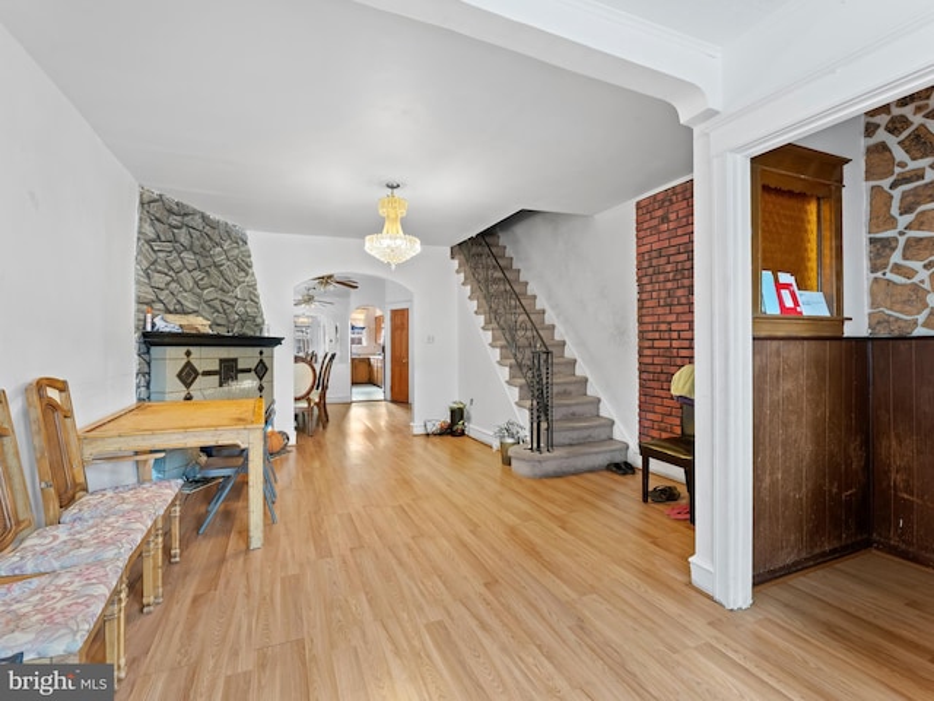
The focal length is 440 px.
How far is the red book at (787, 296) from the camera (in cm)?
243.8
